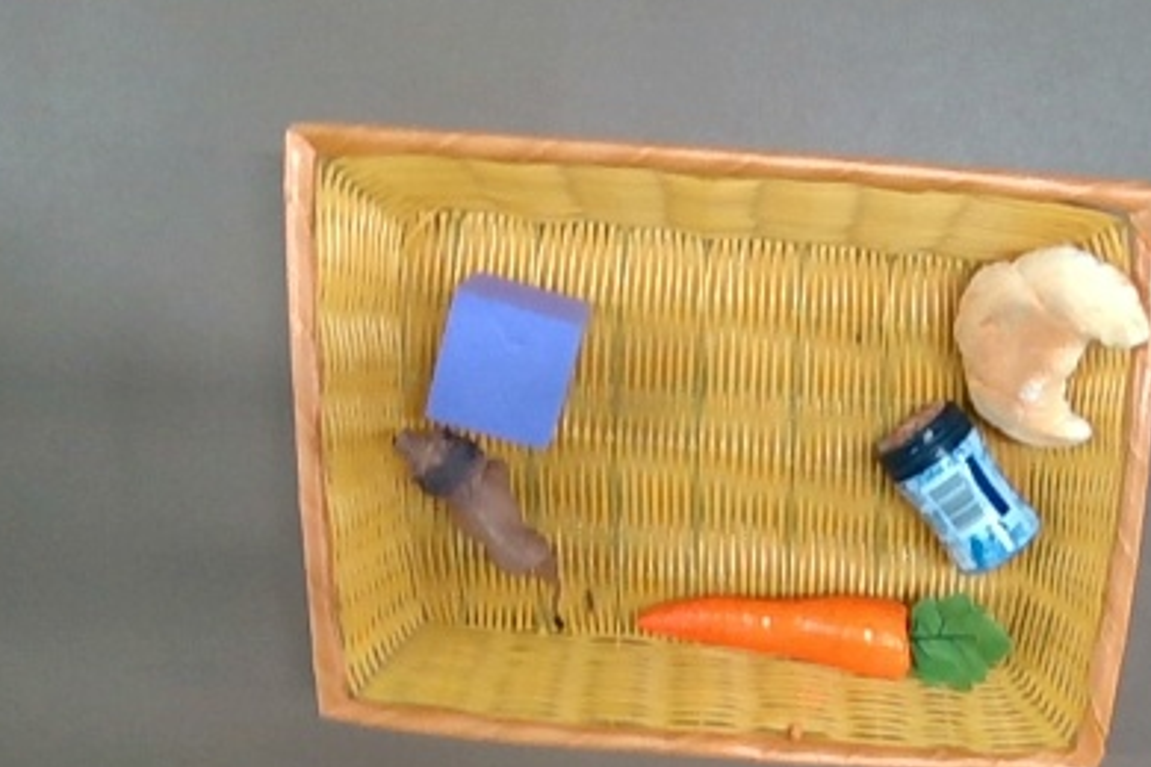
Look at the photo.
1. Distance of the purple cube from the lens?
51.9 centimeters
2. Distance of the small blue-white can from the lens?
54.9 centimeters
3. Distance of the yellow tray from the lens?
57.3 centimeters
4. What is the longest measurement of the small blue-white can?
8.4 centimeters
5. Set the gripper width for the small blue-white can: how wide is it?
4.1 centimeters
